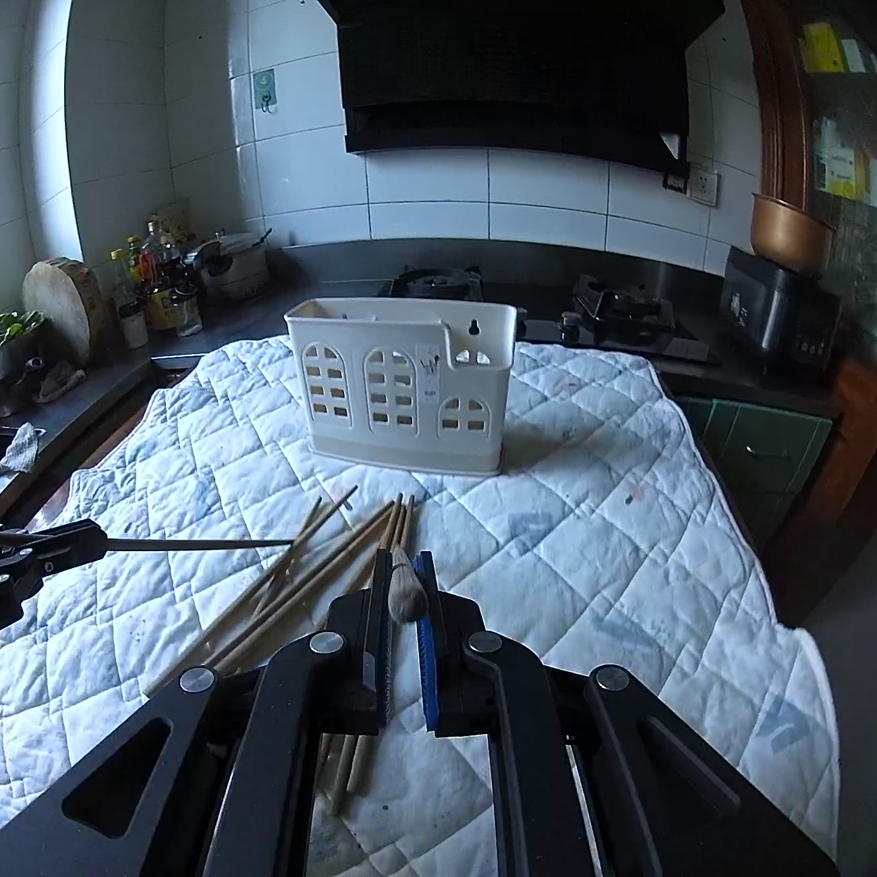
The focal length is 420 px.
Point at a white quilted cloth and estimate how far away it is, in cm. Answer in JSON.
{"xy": [602, 549], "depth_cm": 29.4}
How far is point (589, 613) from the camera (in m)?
0.25
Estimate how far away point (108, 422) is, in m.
0.68
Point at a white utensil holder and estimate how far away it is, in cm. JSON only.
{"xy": [404, 382], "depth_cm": 33.6}
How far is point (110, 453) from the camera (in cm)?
44.9
